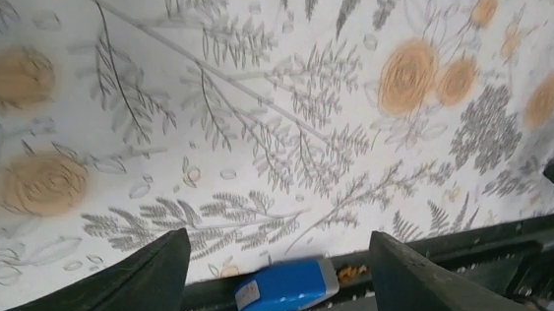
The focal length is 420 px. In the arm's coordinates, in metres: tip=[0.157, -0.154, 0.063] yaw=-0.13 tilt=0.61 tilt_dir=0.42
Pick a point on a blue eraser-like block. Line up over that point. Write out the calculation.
Blue eraser-like block: at (293, 283)
Where the gripper would land: (215, 170)
Gap right in the image: about 0.034 m
Gap up in the image: about -0.077 m
Image right, in the arm's axes = (cos(yaw), sin(yaw)) = (cos(-0.13), sin(-0.13)) = (0.992, -0.130)
Image up, in the arm's axes = (-sin(yaw), cos(yaw)) = (0.130, 0.992)
Move = gap right * image right + gap up * image up = 0.034 * (0.992, -0.130) + (-0.077) * (0.130, 0.992) = (0.024, -0.081) m
New position = tip + move = (0.157, -0.154) + (0.024, -0.081) = (0.181, -0.235) m
Length of the move = sqrt(0.024^2 + (-0.081)^2) = 0.084 m
Lined up to begin with (within 0.02 m)? 0.084 >= 0.02, so no
